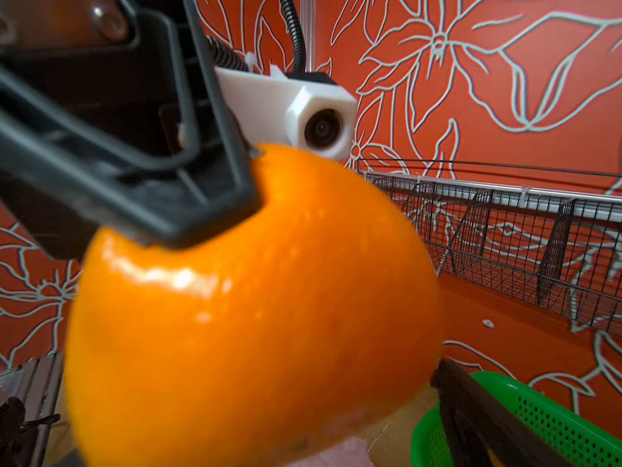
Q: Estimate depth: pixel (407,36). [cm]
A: 57.3
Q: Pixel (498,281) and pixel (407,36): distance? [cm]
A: 52.6
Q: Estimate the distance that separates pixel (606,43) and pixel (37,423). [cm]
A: 106.0
